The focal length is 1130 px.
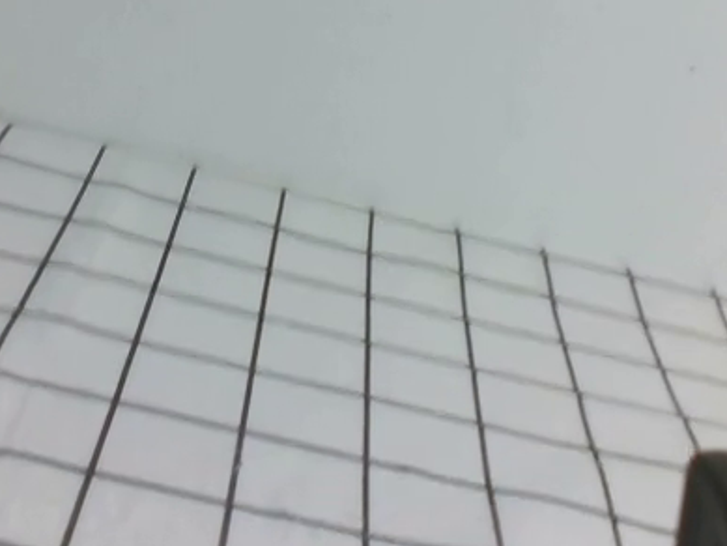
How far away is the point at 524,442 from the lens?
0.48 m

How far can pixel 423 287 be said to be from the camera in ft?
1.84

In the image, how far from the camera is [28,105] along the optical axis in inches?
22.57

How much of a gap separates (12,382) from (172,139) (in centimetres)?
20.6

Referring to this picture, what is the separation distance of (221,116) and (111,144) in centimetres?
6.1

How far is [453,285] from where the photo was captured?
57.1 centimetres

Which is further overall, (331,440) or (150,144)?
(150,144)

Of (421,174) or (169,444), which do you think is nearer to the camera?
(169,444)

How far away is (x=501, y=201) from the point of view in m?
0.61

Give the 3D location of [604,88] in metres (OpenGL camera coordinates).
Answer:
(0.119, 0.091, -0.566)

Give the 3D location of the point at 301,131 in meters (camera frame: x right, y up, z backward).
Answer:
(-0.032, 0.073, -0.581)

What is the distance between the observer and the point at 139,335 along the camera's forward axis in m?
0.46

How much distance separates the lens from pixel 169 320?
0.47 meters

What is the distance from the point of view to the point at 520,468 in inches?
18.20

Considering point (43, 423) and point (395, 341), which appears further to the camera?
point (395, 341)

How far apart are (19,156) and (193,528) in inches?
9.76

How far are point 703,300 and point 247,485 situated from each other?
1.084ft

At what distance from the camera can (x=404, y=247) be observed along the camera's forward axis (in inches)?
23.10

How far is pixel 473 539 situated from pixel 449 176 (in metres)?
0.23

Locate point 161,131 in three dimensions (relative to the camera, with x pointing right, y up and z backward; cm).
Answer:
(-10.5, 7.3, -58.2)

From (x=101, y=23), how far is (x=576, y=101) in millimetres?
238
